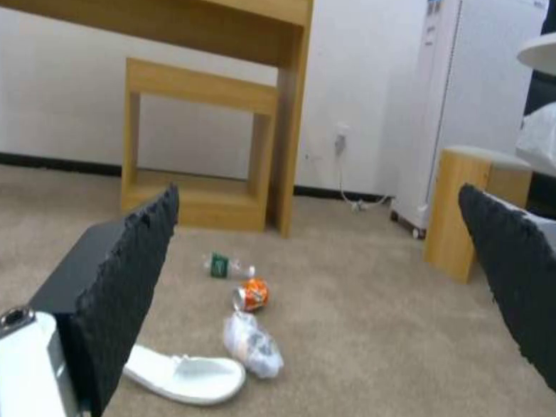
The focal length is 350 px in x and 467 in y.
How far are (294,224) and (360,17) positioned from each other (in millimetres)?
1120

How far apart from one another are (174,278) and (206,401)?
45.4 centimetres

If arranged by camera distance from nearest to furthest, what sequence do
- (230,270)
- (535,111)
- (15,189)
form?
(230,270)
(15,189)
(535,111)

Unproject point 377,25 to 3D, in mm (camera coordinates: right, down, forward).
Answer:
(635, -875, 2134)

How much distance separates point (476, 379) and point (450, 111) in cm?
114.2

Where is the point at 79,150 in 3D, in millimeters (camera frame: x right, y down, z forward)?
(-1045, -230, 1853)

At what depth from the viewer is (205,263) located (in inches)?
47.06

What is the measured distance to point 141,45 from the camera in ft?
6.058

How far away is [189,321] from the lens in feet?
2.978

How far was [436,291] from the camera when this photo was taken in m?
1.303

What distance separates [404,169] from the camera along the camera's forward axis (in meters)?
1.949

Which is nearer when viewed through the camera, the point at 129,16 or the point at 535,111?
the point at 129,16

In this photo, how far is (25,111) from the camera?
1.763m

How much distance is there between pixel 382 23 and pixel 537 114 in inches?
49.16

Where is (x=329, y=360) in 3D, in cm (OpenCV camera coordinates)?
(13.1, 28.7, 86.2)

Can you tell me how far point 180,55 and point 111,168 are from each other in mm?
595

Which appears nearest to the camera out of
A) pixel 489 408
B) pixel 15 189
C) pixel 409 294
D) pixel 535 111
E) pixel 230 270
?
pixel 489 408

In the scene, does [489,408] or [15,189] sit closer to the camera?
[489,408]

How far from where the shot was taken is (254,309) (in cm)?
99.8

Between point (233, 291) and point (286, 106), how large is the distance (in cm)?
76.9

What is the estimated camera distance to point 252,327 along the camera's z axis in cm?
80.3

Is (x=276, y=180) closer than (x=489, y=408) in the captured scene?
No

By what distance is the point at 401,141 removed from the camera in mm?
2318
